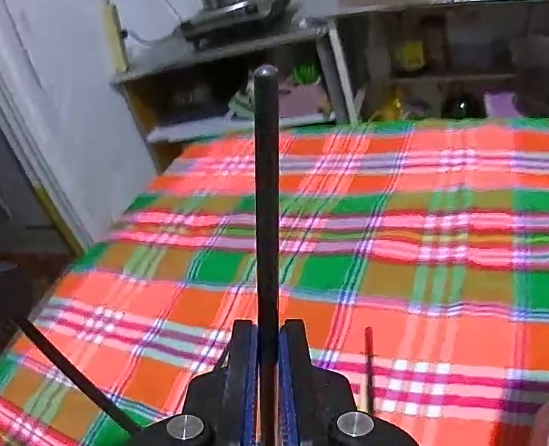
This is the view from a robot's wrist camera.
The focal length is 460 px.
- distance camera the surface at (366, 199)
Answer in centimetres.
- Approximately 47.8 centimetres.
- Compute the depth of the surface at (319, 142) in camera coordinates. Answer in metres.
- Approximately 0.618 metres.
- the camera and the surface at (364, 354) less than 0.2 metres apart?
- No.
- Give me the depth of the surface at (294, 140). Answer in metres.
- Approximately 0.641 metres.
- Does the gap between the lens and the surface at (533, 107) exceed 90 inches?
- No.
